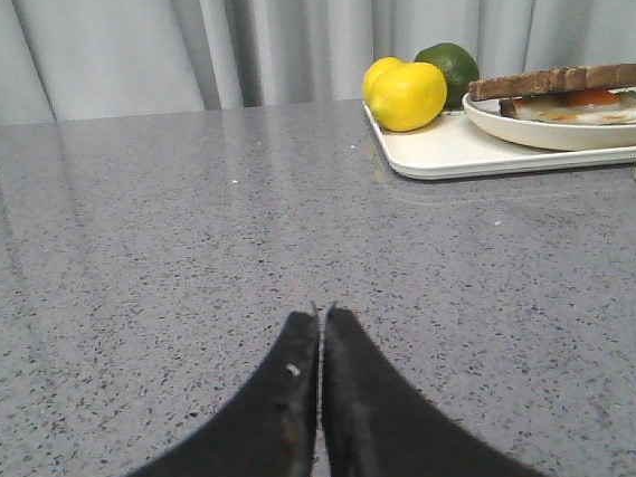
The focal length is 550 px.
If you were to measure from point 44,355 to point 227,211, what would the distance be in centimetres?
16.6

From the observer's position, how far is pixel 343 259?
314 millimetres

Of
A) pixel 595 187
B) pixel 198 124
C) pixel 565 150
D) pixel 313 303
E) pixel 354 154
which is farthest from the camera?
pixel 198 124

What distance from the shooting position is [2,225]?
409mm

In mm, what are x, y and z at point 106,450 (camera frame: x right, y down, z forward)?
(-77, 77, 204)

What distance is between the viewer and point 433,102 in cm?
51.3

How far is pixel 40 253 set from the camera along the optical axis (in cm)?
35.9

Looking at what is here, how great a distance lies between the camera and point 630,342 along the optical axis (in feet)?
0.758

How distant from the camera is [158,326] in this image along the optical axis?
27.1 cm

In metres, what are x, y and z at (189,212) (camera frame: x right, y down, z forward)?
(-0.093, -0.019, 0.398)

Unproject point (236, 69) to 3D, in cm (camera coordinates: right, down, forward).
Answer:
(-10.4, -21.5, 69.2)

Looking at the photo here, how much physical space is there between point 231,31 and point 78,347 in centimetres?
51.6

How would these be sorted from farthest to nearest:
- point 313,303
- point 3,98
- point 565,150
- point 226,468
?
1. point 3,98
2. point 565,150
3. point 313,303
4. point 226,468

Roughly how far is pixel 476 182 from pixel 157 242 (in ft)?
0.761

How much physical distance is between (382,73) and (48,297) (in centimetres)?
36.7

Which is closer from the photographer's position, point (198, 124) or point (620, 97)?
point (620, 97)

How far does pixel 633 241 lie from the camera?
307 millimetres

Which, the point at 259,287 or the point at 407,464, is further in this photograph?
the point at 259,287

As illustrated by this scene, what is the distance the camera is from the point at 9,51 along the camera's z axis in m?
0.650

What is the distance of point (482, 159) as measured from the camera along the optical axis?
0.445 m

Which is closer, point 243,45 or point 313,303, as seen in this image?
point 313,303

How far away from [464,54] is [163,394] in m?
0.484

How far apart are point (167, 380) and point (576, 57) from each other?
71.4 cm
